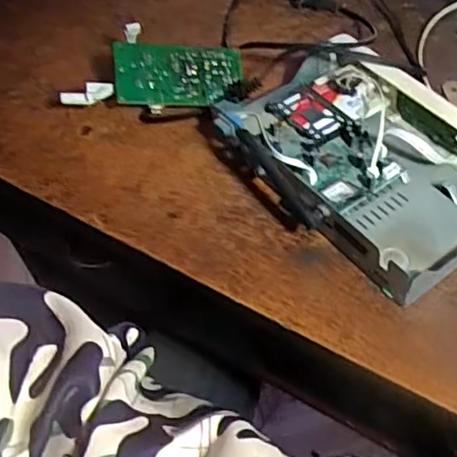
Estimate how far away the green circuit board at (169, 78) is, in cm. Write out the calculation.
Opposite edges: (113, 72), (242, 78)
Real span ≈ 10.5 cm
Span in pixels = sqrt((242 - 113)^2 + (78 - 72)^2) = 129 px
Focal length ≈ 620 px
Distance = focal length * real span / span in pixels = 620 * 10.5 / 129 = 50.5 cm
